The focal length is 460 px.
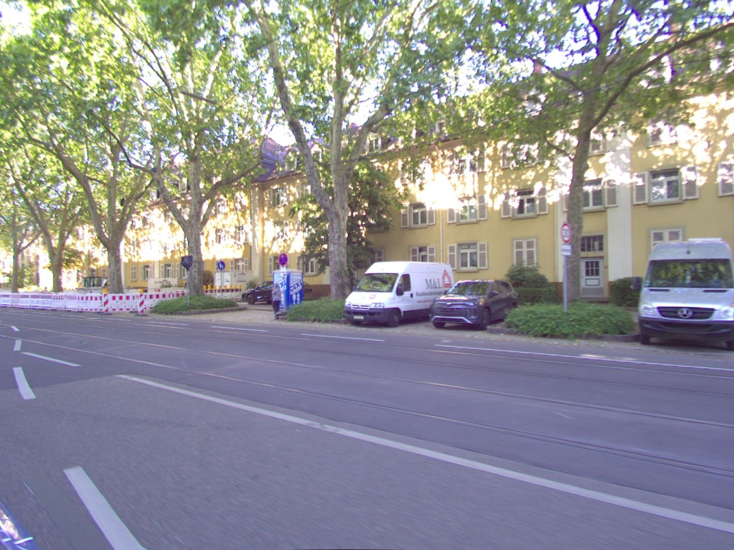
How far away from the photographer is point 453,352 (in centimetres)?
1027

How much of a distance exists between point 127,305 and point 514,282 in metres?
24.2

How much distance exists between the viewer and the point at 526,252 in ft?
87.4

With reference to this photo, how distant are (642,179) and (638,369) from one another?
1881cm

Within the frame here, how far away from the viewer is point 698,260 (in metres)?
11.5

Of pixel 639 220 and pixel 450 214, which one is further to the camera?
pixel 450 214

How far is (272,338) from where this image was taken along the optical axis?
43.5 feet

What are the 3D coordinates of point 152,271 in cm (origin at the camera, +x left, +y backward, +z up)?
(2399, -5010, 40)

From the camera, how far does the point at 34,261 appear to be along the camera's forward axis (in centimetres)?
7184

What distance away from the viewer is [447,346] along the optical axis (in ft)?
38.2

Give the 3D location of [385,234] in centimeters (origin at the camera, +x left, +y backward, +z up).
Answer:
(-117, -2948, 255)

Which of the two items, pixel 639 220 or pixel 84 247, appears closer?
pixel 639 220

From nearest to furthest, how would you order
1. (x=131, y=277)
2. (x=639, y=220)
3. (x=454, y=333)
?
(x=454, y=333)
(x=639, y=220)
(x=131, y=277)

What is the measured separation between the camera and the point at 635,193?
23.5 meters

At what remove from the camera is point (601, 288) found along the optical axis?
2451 centimetres

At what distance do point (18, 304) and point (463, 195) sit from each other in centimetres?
3370

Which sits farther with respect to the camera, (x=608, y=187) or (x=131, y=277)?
(x=131, y=277)

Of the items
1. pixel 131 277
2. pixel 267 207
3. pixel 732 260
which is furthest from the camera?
pixel 131 277

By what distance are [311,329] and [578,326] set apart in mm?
8993

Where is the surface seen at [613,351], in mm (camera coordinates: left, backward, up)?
(-5769, -10990, -1753)

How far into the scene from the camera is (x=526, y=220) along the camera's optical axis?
87.4 feet

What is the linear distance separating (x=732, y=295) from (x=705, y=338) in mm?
1181

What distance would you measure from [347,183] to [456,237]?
11.4m
